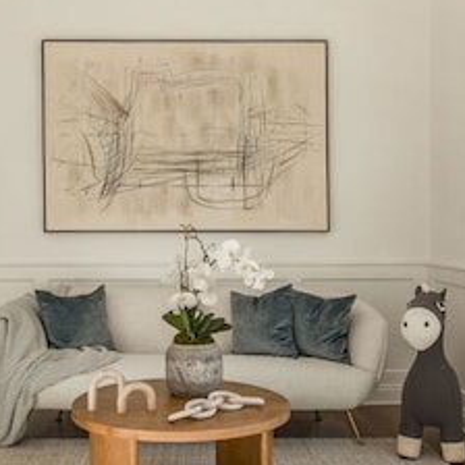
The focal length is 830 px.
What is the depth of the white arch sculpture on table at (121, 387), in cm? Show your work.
Endpoints: (85, 393), (156, 398)
Real size ≈ 27.2 cm
Size in pixels = √((156 - 85)² + (398 - 393)²) = 71 px
Depth = focal length · real size / size in pixels = 830 · 27.2 / 71 = 318.0 cm
